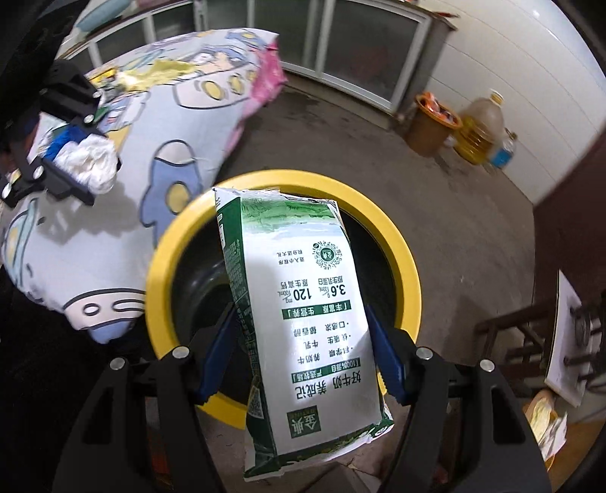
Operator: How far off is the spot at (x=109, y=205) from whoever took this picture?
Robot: about 0.172 meters
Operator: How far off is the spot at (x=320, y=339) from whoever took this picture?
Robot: about 0.095 meters
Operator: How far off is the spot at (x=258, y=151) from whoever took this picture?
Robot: about 0.944 meters
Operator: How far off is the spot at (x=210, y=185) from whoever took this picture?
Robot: about 0.343 meters
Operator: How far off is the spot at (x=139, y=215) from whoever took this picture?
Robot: about 0.200 meters
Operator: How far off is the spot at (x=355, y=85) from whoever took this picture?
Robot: about 1.020 meters
